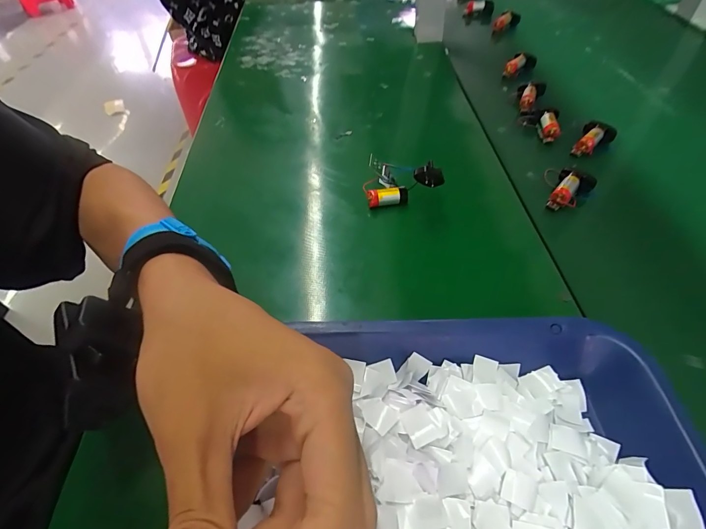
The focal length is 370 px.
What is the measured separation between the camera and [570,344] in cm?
23.1

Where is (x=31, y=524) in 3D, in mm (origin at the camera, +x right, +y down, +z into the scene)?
(-205, 166, 235)

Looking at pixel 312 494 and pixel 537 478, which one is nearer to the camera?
pixel 312 494

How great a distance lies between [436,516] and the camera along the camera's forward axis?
0.18m

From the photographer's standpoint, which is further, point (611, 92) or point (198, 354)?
point (611, 92)

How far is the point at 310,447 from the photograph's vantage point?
0.12 meters

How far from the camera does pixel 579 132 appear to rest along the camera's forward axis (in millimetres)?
411

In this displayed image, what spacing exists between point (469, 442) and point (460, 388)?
3.0 centimetres

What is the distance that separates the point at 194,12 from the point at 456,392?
4.114 feet

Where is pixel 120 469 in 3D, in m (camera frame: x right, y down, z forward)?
(-0.140, 0.123, 0.221)

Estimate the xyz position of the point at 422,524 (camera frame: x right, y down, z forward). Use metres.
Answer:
(0.034, 0.126, 0.179)

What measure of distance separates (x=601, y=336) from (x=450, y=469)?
0.12 m

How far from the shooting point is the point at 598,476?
196 mm

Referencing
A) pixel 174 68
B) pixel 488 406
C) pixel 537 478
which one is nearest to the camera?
pixel 537 478

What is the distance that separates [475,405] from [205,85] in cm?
138.0

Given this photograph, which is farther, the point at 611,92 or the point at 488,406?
the point at 611,92

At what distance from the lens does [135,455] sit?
0.739 feet

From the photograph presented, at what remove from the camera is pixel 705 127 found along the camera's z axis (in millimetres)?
744

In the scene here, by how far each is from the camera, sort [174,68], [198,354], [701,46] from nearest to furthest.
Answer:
[198,354] < [701,46] < [174,68]

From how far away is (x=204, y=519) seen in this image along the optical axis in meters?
0.11

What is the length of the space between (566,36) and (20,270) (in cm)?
85.7

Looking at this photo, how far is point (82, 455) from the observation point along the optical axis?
0.21 m

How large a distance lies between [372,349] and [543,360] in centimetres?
11.0
